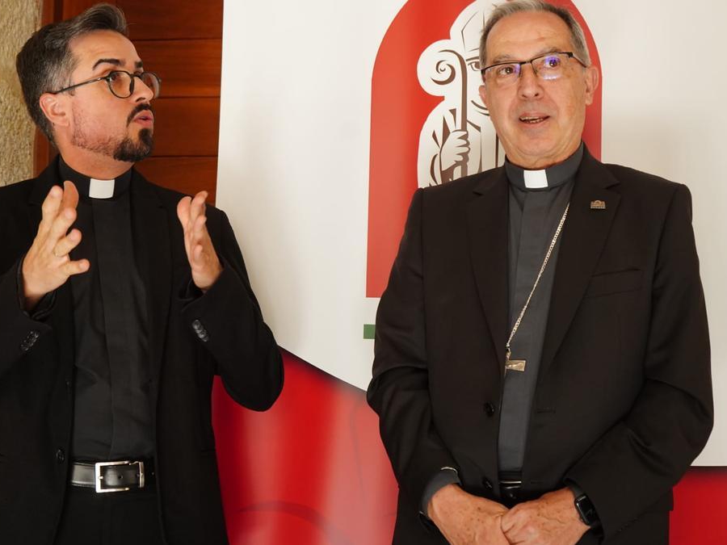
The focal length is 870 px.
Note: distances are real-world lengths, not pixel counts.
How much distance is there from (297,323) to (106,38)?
3.55 ft

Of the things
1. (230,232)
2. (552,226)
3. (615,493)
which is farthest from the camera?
(230,232)

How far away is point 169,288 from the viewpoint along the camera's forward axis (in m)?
2.42

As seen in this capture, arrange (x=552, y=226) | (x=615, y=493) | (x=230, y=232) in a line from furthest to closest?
(x=230, y=232)
(x=552, y=226)
(x=615, y=493)

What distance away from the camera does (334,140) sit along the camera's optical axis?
299 centimetres

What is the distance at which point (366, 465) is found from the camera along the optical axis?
288cm

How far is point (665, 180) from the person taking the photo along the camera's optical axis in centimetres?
212

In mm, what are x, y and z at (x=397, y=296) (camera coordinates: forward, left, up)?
(2184, -86, -61)

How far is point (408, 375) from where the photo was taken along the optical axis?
83.5 inches

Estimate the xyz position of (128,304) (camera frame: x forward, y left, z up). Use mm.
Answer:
(2397, 641, -88)

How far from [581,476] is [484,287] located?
0.50 m

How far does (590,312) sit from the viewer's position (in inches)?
77.8

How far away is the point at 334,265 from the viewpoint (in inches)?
116

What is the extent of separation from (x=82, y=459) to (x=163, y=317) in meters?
0.42

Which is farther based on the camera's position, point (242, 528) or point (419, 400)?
point (242, 528)

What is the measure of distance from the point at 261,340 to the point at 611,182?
993 millimetres

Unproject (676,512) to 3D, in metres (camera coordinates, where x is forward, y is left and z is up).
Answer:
(2.70, -0.98, -0.75)

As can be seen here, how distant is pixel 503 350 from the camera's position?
78.7 inches

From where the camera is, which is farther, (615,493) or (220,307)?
(220,307)

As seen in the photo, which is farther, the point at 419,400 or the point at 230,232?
the point at 230,232

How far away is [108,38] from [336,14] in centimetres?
81

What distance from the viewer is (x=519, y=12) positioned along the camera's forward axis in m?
2.26

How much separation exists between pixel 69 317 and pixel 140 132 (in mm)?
606
